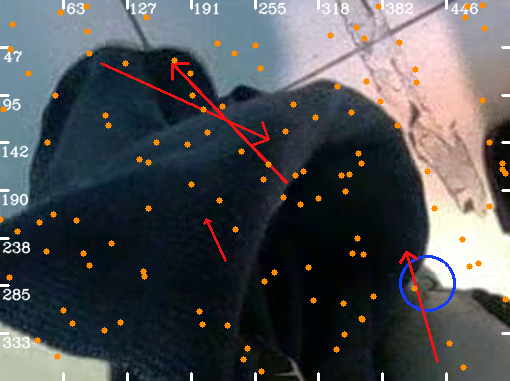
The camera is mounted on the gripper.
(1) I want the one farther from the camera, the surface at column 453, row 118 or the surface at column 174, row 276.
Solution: surface at column 453, row 118
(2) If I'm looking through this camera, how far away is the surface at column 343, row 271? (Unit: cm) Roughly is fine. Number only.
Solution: 15
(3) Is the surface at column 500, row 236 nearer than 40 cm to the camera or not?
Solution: nope
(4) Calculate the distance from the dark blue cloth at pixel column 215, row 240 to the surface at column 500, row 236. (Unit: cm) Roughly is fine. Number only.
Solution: 64
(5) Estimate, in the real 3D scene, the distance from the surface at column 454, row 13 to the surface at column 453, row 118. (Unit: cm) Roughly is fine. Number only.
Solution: 9
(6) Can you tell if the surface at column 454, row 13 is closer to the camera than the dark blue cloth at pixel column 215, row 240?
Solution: nope
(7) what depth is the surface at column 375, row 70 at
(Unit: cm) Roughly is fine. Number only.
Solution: 67
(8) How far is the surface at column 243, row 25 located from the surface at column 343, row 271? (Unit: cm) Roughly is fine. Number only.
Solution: 54
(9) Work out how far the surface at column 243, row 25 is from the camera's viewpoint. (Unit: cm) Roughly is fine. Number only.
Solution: 66
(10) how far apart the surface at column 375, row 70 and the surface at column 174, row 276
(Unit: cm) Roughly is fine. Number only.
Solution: 61
